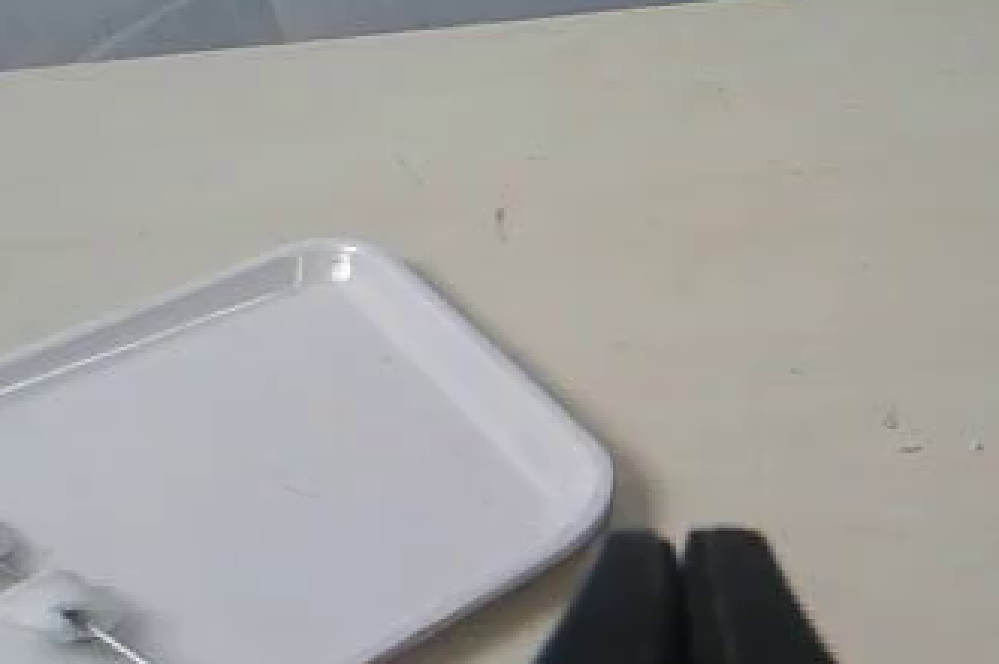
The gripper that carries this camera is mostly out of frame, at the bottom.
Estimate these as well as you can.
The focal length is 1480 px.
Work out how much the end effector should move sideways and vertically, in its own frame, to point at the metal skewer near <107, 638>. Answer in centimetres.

The in-plane displacement from the gripper axis to the metal skewer near <107, 638> amounts to 14.0 centimeters to the left and 14.8 centimeters down.

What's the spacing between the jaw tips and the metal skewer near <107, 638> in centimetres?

The separation between the fingertips and the metal skewer near <107, 638> measures 29.4 centimeters.

